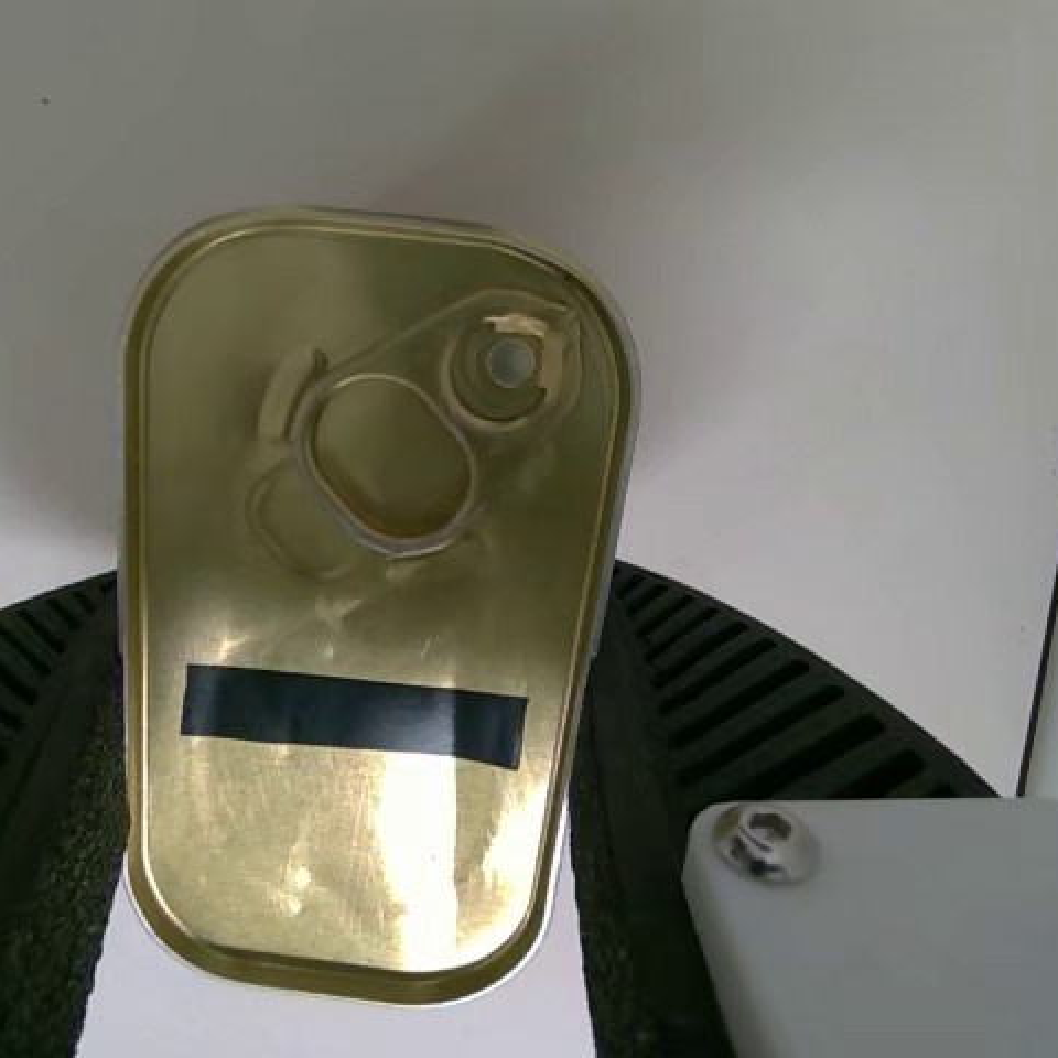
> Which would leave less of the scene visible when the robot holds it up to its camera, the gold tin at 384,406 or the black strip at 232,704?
the gold tin
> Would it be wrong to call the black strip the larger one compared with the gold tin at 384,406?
yes
